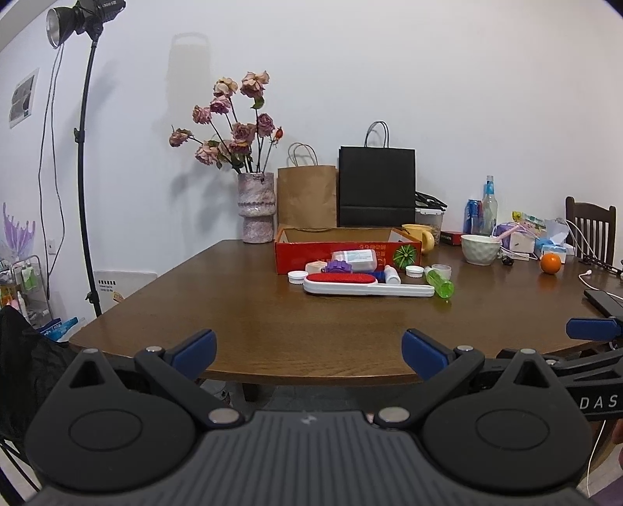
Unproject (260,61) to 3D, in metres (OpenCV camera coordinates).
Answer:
(-0.192, -0.764, 0.921)

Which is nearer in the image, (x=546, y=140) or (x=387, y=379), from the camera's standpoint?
(x=387, y=379)

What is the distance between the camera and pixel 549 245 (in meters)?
0.715

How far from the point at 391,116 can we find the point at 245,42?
0.654m

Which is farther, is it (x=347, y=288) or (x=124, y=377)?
(x=347, y=288)

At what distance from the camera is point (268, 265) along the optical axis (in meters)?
0.717

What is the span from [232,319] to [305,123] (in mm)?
811

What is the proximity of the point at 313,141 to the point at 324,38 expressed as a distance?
43.9 centimetres

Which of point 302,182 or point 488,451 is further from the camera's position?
point 302,182

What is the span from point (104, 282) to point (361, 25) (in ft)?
5.386

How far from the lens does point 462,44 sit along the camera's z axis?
0.823 metres

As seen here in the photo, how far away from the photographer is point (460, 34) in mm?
811

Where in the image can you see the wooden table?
(241, 311)

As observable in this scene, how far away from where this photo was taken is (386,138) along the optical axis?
3.171 ft

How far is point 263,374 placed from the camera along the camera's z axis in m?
0.291

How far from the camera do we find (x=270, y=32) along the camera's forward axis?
34.81 inches

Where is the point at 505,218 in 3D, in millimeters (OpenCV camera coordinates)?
(802, -168, 994)

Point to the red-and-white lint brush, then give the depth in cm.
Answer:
(351,283), 50.2 cm

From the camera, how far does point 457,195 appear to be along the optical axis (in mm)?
995
